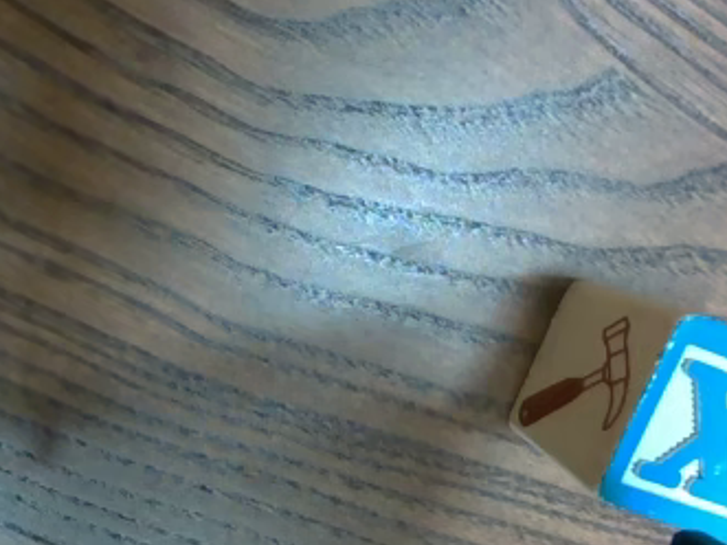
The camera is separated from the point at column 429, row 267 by 5.1 in.
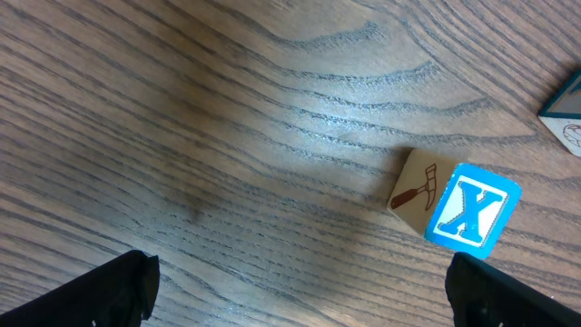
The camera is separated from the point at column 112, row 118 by 4.4 in.
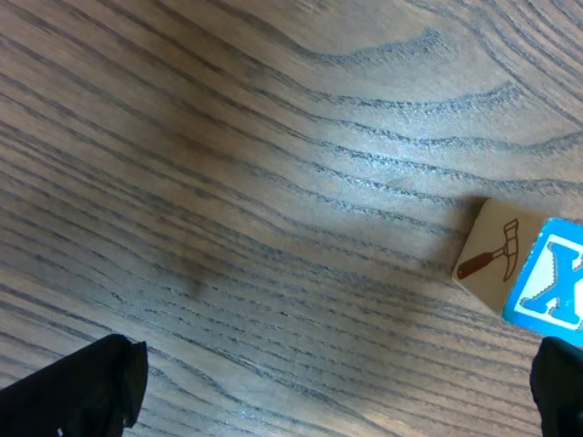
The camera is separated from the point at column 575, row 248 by 3.9 in.
